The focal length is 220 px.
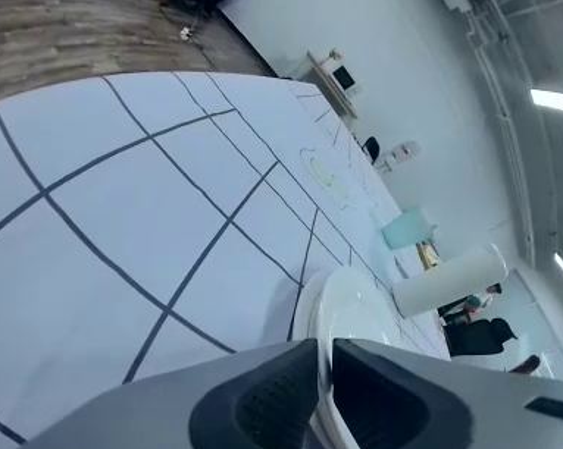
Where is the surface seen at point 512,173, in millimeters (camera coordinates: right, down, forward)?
(4004, -955, 2600)

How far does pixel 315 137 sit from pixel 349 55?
348.7 centimetres

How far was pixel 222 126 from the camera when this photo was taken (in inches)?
7.16

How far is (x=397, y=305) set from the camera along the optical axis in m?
0.295

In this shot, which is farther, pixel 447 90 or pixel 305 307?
pixel 447 90

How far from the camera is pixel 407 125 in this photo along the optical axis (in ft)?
9.970

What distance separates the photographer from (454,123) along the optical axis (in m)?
2.773

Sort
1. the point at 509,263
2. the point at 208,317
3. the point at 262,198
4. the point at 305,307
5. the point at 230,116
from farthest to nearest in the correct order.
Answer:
1. the point at 509,263
2. the point at 230,116
3. the point at 262,198
4. the point at 305,307
5. the point at 208,317

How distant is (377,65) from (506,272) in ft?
12.152

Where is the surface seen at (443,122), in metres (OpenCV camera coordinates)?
(2.554, -1.713, 2.828)

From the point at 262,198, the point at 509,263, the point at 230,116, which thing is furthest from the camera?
the point at 509,263

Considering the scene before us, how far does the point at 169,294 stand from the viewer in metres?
0.091

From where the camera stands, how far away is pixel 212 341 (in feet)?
0.307

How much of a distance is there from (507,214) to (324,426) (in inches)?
221.55

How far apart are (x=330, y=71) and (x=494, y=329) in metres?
3.337

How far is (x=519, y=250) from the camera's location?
3.466 metres

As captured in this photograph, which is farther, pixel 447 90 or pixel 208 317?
pixel 447 90

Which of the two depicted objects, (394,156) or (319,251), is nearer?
(319,251)

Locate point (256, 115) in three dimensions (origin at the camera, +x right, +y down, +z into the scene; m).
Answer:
(-0.032, -0.127, 0.247)

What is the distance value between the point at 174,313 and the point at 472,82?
14.430ft

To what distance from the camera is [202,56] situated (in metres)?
1.886

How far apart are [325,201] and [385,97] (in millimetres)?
3640

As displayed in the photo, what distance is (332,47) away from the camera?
2.772 meters
